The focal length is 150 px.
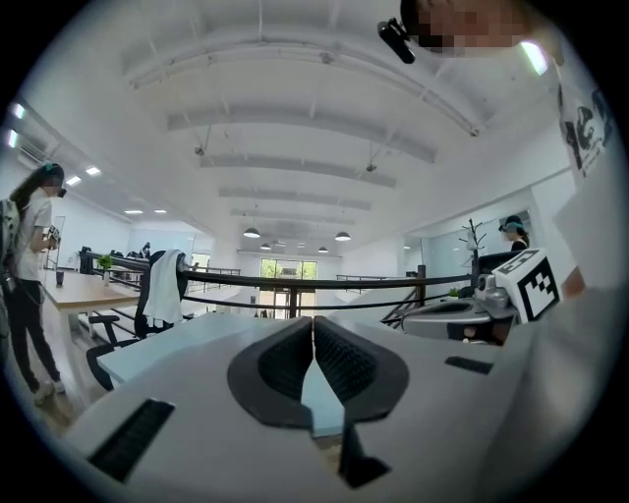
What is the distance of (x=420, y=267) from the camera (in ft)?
10.464

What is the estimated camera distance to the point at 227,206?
16.843ft

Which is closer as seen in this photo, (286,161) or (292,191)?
(286,161)

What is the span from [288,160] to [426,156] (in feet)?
10.921

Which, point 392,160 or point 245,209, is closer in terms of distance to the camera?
point 392,160

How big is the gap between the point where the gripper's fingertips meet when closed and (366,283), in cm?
130.2

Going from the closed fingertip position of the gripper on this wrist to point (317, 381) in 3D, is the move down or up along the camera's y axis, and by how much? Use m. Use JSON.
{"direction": "down", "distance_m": 0.348}

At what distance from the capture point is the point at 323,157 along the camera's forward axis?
130.46 inches

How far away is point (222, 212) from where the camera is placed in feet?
15.991

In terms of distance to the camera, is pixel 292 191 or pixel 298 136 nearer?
pixel 298 136

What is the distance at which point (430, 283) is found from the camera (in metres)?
1.440

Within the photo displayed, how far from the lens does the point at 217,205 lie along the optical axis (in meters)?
4.489

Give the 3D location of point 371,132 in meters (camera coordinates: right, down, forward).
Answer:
(1.159, -2.320, 2.398)

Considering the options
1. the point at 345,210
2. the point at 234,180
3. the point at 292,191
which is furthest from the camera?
the point at 345,210

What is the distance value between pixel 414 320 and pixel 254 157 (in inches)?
167.12

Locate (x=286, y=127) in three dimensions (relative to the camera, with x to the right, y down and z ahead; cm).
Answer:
(-52.8, -242.0, 245.2)

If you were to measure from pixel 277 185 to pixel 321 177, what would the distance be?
4.609 feet

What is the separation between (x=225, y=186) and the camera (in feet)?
13.874

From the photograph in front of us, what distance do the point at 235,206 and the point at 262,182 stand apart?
1.814 m

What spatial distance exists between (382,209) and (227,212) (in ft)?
19.137

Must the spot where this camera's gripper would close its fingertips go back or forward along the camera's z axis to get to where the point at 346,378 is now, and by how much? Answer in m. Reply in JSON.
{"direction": "back", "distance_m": 0.044}

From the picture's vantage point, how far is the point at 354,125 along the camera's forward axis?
230.2 centimetres

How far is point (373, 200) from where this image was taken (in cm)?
495.5

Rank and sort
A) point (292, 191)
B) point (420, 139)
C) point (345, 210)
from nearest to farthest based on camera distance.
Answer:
point (420, 139), point (292, 191), point (345, 210)

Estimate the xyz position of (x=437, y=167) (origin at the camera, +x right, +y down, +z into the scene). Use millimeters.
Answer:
(3099, -2003, 2751)

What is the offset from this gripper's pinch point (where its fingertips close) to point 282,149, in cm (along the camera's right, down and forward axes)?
(-72.1, -236.9, 296.6)

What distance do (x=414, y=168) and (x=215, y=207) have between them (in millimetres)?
6135
